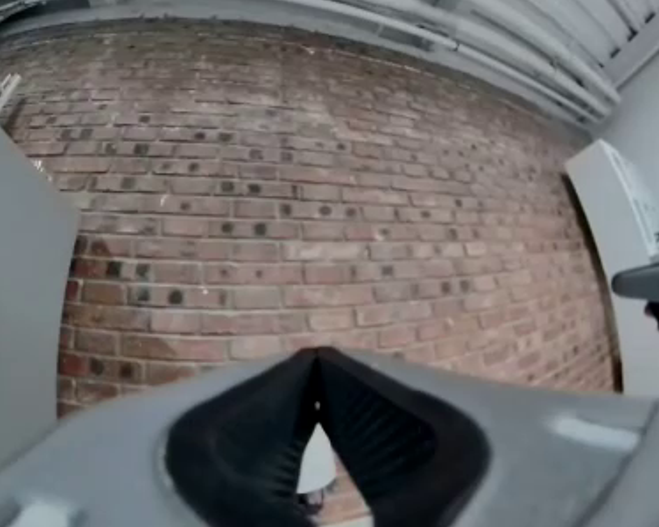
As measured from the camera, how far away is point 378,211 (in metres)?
0.779

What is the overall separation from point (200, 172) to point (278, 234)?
276 millimetres

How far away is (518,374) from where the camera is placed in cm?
79.8

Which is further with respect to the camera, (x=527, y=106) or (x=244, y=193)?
(x=527, y=106)

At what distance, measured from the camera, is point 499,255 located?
895 millimetres

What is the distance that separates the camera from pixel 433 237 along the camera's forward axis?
32.25 inches

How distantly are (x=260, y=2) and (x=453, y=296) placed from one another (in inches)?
57.66

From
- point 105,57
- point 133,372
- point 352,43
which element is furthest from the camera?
point 352,43

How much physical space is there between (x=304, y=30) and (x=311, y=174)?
817 millimetres

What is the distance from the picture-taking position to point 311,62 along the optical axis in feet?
2.871

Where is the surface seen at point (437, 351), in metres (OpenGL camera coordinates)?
(0.299, -0.248, -0.726)

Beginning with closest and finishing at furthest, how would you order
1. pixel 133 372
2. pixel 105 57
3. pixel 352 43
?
pixel 133 372 < pixel 105 57 < pixel 352 43

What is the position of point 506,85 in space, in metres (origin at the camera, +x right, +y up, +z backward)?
(1.191, 1.100, -1.340)

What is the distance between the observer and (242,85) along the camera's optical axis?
0.750m

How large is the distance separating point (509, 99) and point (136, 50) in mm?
2013

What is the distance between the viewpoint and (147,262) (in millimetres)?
551

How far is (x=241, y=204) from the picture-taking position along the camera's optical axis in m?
0.656

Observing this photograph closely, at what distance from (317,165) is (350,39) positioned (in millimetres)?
824

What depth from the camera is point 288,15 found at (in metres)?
0.927

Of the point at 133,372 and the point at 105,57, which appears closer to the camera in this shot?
the point at 133,372

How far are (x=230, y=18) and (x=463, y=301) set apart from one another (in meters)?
1.470

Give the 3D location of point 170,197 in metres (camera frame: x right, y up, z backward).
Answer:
(-0.410, 0.161, -0.600)

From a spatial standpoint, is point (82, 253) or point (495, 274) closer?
point (82, 253)
